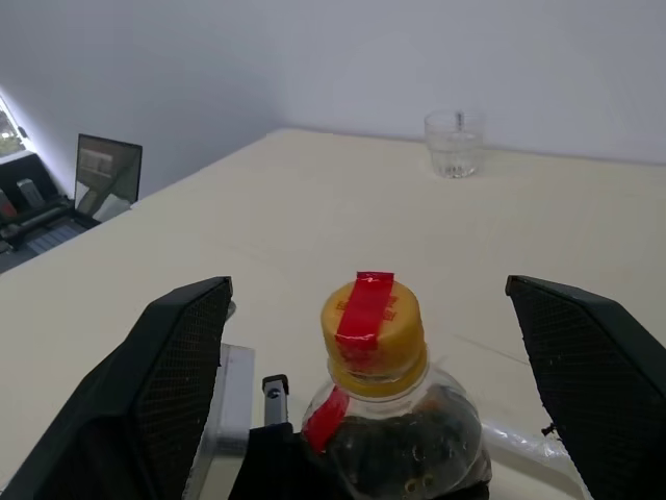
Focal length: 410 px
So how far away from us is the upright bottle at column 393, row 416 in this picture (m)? About 0.114 meters.
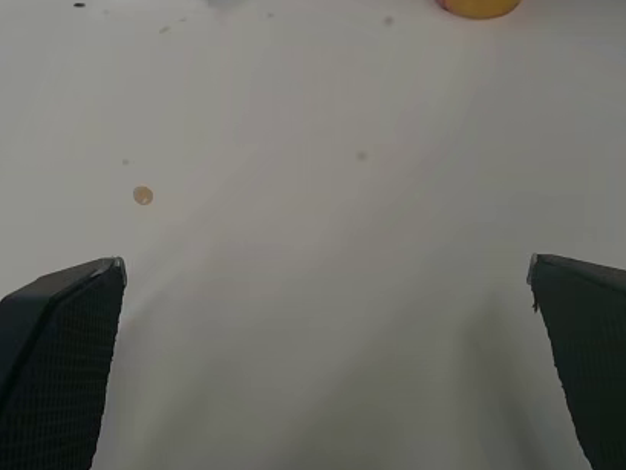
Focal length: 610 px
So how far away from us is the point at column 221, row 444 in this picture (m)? About 0.118 meters.
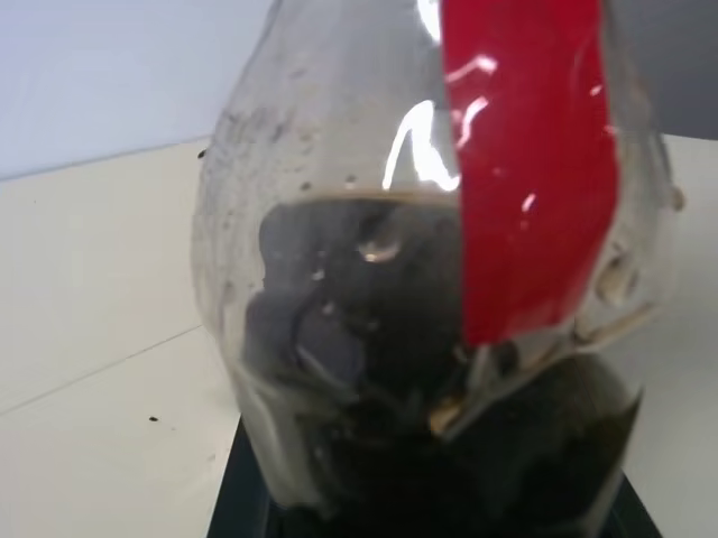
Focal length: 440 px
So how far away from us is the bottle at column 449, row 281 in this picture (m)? About 0.144 meters.
